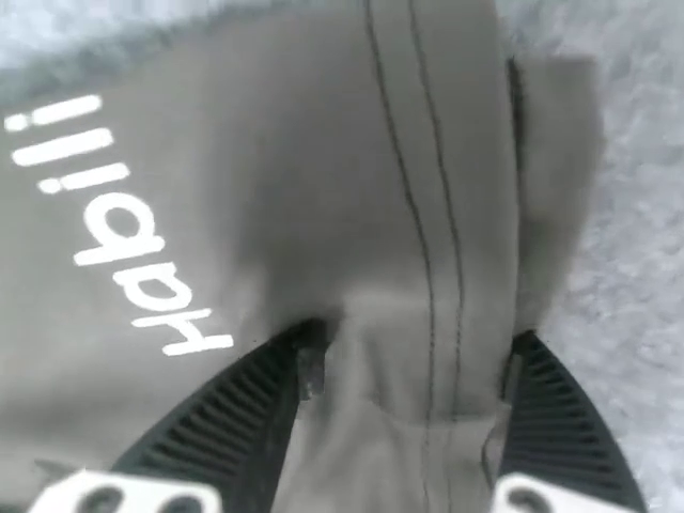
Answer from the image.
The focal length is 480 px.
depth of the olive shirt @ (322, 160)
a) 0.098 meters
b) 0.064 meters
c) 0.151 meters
a) 0.098 meters

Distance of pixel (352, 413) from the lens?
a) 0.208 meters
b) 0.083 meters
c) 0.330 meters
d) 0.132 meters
d) 0.132 meters

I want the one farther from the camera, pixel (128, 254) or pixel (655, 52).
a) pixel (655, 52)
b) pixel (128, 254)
b) pixel (128, 254)

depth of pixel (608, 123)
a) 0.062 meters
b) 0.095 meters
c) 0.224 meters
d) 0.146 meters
b) 0.095 meters

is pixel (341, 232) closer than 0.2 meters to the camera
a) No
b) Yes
b) Yes

